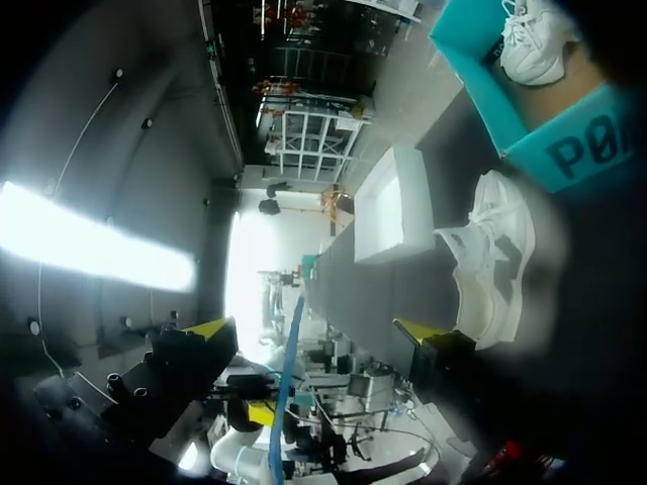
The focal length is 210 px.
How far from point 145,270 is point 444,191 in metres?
3.421

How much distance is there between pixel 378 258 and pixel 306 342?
383.4 centimetres

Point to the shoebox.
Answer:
(577, 148)

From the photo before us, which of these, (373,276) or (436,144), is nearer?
(436,144)

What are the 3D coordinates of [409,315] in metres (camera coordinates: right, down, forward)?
(0.272, 0.210, 0.556)

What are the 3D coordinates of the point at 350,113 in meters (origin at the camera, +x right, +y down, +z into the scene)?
(0.532, -2.064, 2.905)

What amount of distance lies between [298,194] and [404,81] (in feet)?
11.822

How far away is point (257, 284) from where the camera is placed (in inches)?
69.43

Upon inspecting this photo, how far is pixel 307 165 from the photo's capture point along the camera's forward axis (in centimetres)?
498.1

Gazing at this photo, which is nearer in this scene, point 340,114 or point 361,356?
point 361,356

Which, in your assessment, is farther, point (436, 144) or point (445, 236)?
point (436, 144)

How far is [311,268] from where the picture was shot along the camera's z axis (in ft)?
9.889

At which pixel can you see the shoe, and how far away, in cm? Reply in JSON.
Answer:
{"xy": [490, 268], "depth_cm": 21.5}

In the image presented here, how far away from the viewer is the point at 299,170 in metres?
4.779

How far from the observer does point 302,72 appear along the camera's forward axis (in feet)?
12.756

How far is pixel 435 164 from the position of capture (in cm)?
46.6

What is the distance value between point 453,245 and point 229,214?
507.7 cm

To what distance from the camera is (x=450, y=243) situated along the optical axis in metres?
0.225

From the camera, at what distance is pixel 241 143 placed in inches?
178.63
